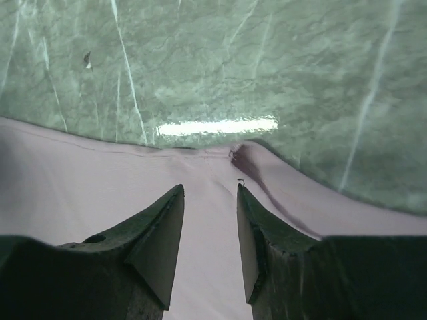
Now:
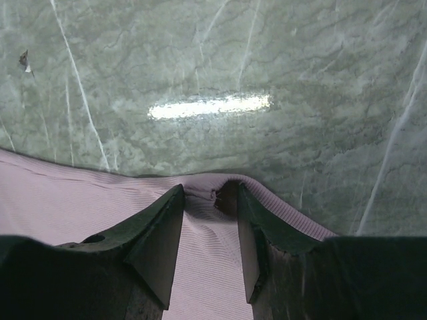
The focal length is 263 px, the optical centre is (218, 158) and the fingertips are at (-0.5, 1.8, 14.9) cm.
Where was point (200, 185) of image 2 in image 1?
[220, 150]
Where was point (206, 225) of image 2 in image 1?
[223, 185]
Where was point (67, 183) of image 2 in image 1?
[111, 155]
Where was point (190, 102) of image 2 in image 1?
[217, 88]
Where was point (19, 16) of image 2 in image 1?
[87, 26]
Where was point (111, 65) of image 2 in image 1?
[157, 62]
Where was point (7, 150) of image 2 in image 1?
[61, 131]
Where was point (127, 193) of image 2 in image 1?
[161, 159]
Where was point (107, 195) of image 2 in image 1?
[144, 163]
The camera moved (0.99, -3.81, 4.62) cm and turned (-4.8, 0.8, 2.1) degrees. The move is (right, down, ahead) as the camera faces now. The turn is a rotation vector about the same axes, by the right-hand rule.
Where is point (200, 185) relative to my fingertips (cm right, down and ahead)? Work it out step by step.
Match in image 1: (220, 150)
Lens distortion: small
With the camera's turn undone = (220, 150) rotated by (4.8, -0.8, -2.1) degrees = (216, 128)
Disparity in y = 128 - 185 = -57 px
Pixels from centre = 128 - 158 = -30 px
Depth = (focal length * move down - pixels from centre * move ahead) / disparity = (263 * (-3.81) - (-30) * 4.62) / (-57) = (-1002.03 - (-138.6)) / (-57) = -863.43 / (-57) = 15.1 cm
Right of the camera = (x - centre x) * depth / focal length = (200 - 218) * 15.1 / 263 = -1.0 cm
Down from the camera = (y - centre y) * depth / focal length = (185 - 158) * 15.1 / 263 = 1.6 cm
From the fingertips = (right, down, depth) - fingertips = (-1.0, 1.6, 15.1) - (-0.5, 1.8, 14.9) = (-0.5, -0.2, 0.2) cm
Between the fingers? yes
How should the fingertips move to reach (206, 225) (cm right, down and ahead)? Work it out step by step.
Match in image 1: (223, 185)
Lens distortion: small
With the camera's turn undone = (223, 185) rotated by (4.8, -0.8, -2.1) degrees = (220, 163)
Disparity in y = 163 - 225 = -62 px
Pixels from centre = 163 - 158 = 5 px
Depth = (focal length * move down - pixels from centre * move ahead) / disparity = (263 * (-3.81) - 5 * 4.62) / (-62) = (-1002.03 - 23.1) / (-62) = -1025.13 / (-62) = 16.5 cm
Right of the camera = (x - centre x) * depth / focal length = (206 - 218) * 16.5 / 263 = -0.8 cm
Down from the camera = (y - centre y) * depth / focal length = (225 - 158) * 16.5 / 263 = 4.2 cm
From the fingertips = (right, down, depth) - fingertips = (-0.8, 4.2, 16.5) - (-0.5, 1.8, 14.9) = (-0.3, 2.4, 1.6) cm
Between the fingers? no
